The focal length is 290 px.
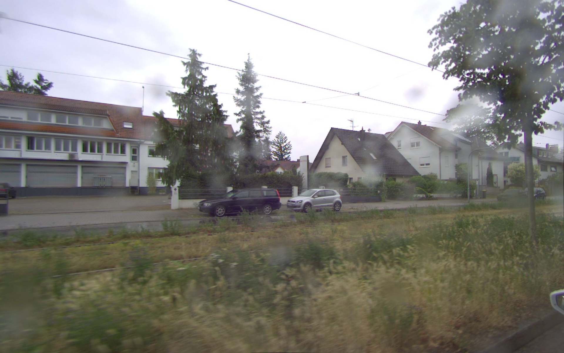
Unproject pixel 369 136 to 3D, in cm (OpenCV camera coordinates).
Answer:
(1208, -567, 4106)

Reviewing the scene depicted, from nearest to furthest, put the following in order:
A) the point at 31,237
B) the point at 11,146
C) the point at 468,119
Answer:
the point at 31,237 → the point at 11,146 → the point at 468,119

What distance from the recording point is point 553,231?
587cm

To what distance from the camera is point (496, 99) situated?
223 inches

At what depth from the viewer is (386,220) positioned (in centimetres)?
1173

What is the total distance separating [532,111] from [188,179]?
59.1 feet

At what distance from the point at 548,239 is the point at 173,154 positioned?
17.9 meters

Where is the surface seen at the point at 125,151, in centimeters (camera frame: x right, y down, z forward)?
(-2160, -349, 3930)

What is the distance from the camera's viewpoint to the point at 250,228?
9.96 metres

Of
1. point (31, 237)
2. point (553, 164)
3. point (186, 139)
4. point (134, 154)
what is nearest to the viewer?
point (31, 237)

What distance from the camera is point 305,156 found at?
25242 mm

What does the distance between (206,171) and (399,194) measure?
21286mm

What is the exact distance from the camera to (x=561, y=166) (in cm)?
6053

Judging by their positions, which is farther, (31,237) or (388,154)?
(388,154)

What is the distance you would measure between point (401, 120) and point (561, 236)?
44.1 metres

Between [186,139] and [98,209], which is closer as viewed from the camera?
[98,209]

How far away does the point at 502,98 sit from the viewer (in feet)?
17.5

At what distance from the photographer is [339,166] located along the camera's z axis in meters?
38.5

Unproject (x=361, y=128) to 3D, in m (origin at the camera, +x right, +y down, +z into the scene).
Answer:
(10.19, -6.36, 38.01)

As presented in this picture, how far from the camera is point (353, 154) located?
35301 millimetres

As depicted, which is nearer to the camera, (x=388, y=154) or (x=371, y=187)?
(x=371, y=187)

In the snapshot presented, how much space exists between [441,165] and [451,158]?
2.58 meters

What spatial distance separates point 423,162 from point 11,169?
53.7 meters
